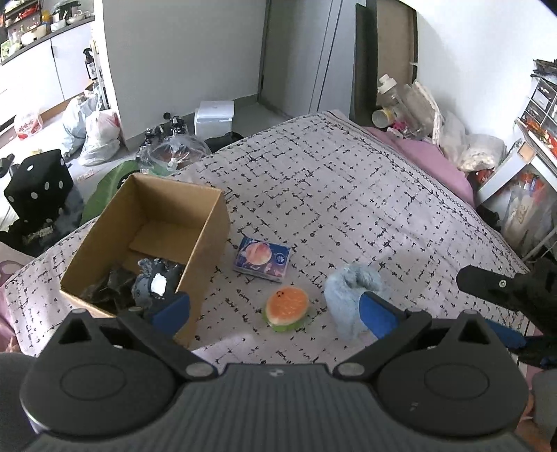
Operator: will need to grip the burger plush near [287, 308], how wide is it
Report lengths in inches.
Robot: 2.3 inches
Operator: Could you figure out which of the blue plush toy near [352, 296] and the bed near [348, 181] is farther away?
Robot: the bed
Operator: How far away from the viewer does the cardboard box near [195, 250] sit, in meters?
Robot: 0.264 meters
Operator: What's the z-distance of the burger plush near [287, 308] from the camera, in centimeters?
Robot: 30.3 centimeters
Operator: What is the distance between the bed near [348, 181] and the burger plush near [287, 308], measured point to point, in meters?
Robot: 0.296 meters
